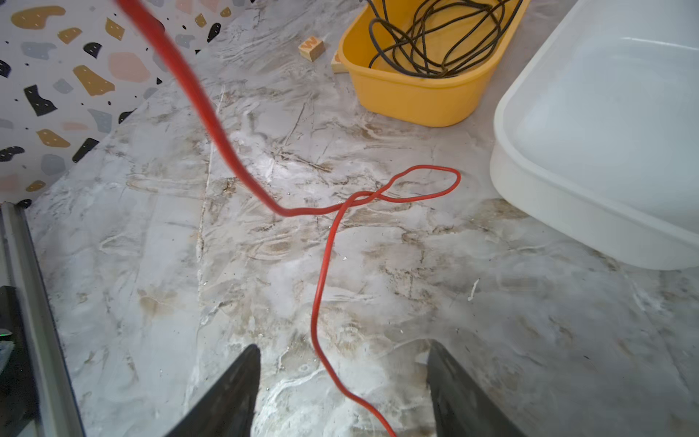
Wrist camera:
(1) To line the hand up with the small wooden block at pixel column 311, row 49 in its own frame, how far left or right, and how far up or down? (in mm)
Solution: Left 43 millimetres, up 131 millimetres
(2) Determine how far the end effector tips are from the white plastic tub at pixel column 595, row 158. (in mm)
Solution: 268 millimetres
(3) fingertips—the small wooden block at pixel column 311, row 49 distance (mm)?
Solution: 402 millimetres
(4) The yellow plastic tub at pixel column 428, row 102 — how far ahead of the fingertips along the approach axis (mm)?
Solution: 192 millimetres
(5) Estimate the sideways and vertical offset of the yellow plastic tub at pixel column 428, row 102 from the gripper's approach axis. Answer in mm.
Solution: Right 83 millimetres, up 73 millimetres
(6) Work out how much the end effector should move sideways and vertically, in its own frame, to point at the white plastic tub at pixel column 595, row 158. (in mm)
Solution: Right 221 millimetres, up 33 millimetres
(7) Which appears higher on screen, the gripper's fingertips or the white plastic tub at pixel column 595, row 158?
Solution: The white plastic tub at pixel column 595, row 158
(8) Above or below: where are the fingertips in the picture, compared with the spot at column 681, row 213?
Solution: Below
